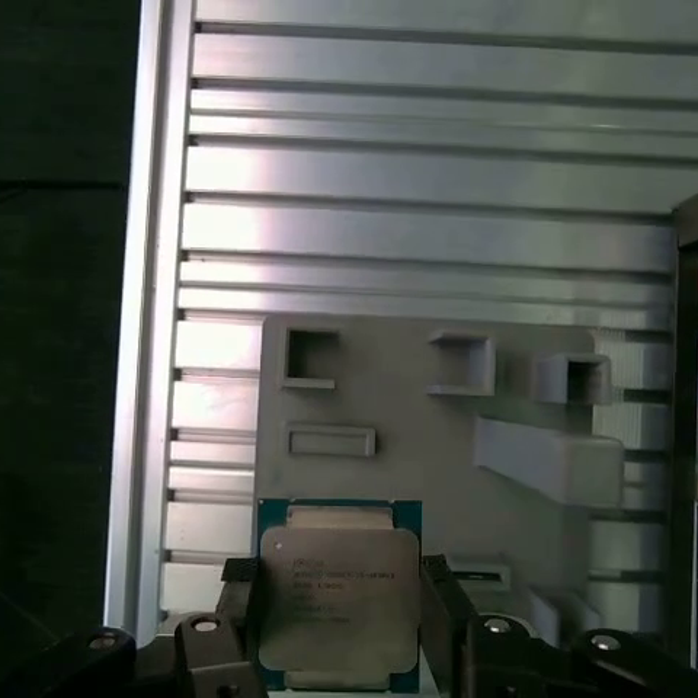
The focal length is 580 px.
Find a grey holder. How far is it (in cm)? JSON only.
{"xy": [576, 468], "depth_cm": 23.6}
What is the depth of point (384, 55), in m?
0.39
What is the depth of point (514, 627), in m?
0.11
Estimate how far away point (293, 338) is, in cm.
35.9
